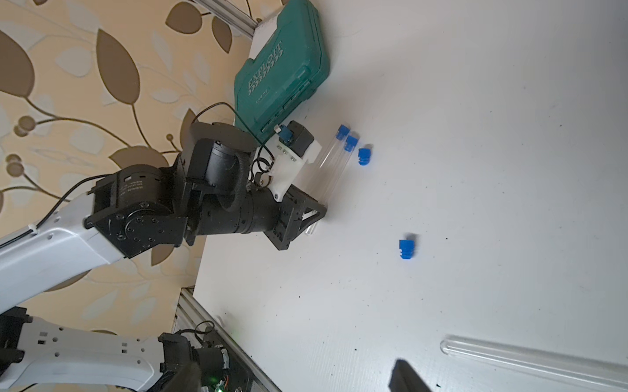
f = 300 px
How far does the camera sit from the surface at (17, 139)?
21.8 inches

Depth reading at the surface at (340, 362)?
14.9 inches

What distance separates the surface at (311, 335) from the surface at (155, 278)?
21.7 inches

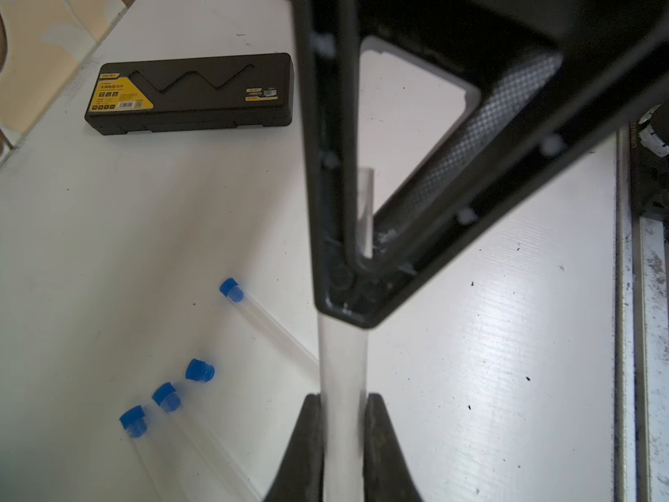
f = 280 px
How far does the camera sit from the surface at (634, 290)?
10.1 inches

Depth reading at the surface at (27, 90)?
15.4 inches

What distance separates the surface at (113, 121) from the surface at (223, 370)?
12.2 inches

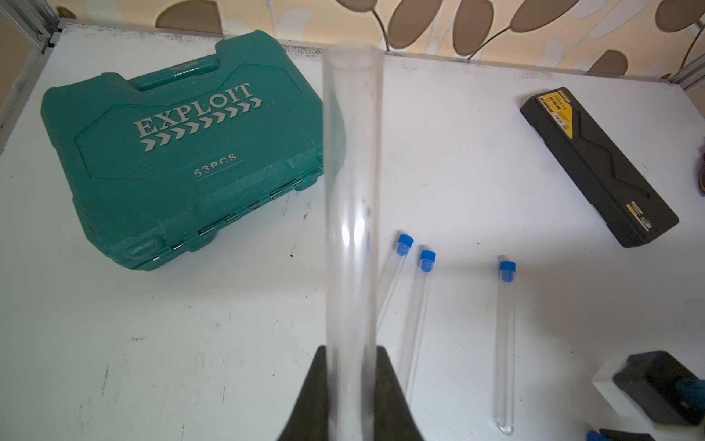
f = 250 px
How far does the camera sit from the surface at (473, 112)?
15.5 inches

Depth reading at the surface at (582, 57)?
19.2 inches

What distance separates the surface at (473, 112) from the surface at (229, 256)?
15.8 inches

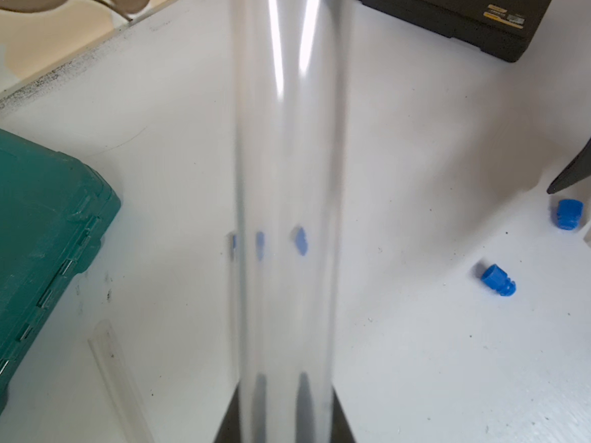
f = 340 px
How far does the camera sit from the surface at (539, 358)?
9.8 inches

Depth reading at the surface at (412, 311)?
10.4 inches

What distance separates the surface at (538, 329) from the surface at (553, 331)?
0.4 inches

